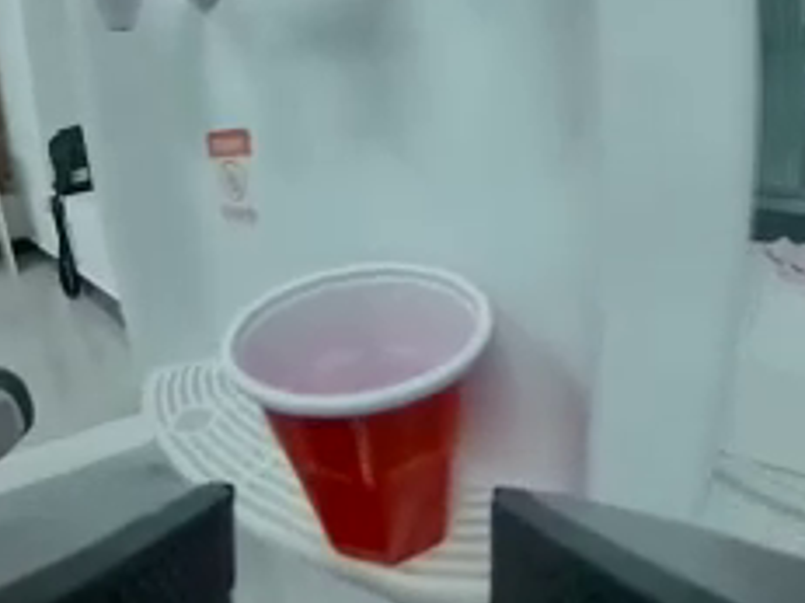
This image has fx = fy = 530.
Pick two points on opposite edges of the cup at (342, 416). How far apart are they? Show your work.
Actual size: about 8.2 cm
Opposite edges: (318, 524), (377, 266)
Size in the image = sqrt((377 - 318)^2 + (524 - 266)^2) = 265 px
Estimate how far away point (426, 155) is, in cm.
16.3
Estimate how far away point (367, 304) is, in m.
0.174
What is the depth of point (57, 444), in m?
0.302
